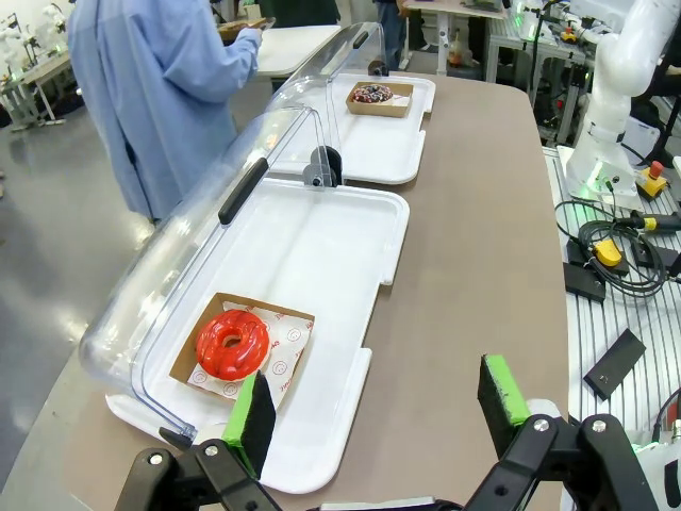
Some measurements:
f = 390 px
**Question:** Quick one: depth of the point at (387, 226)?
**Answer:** I'd say 0.589 m.

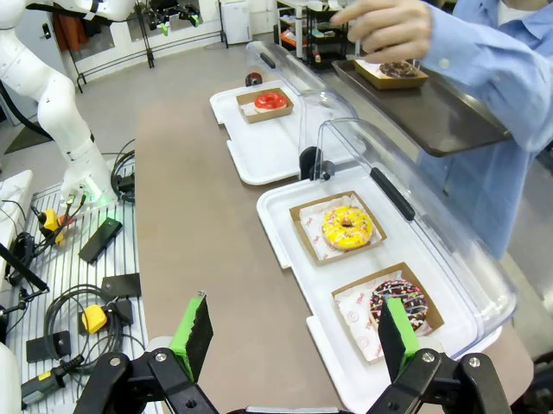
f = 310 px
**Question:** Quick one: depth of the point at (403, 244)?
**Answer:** I'd say 0.555 m.

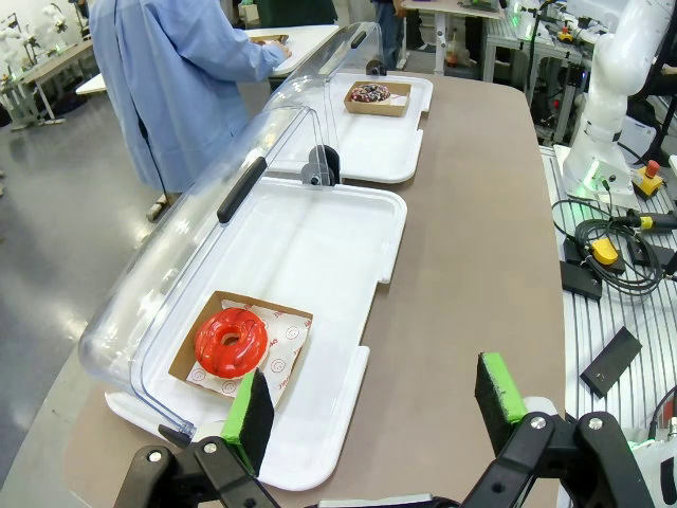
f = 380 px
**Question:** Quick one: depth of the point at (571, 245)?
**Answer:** I'd say 0.709 m.

